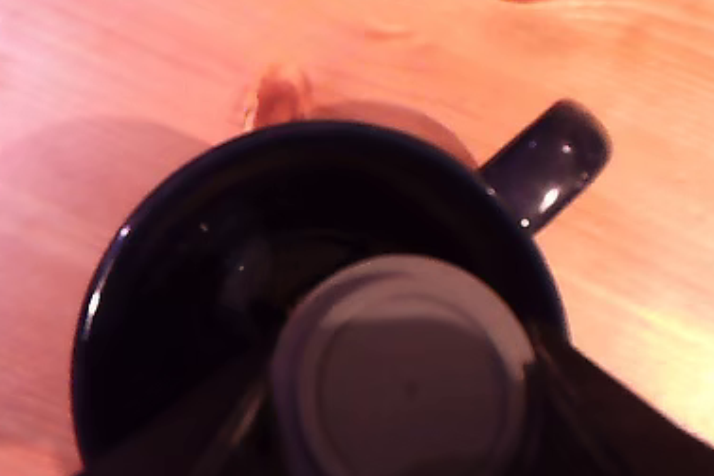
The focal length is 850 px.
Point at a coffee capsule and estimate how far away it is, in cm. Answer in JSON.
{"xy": [403, 408], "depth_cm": 10.3}
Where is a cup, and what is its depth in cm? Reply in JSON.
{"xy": [140, 246], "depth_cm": 14.2}
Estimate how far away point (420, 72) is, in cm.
24.7
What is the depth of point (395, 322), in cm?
10.6
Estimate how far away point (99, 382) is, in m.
0.137
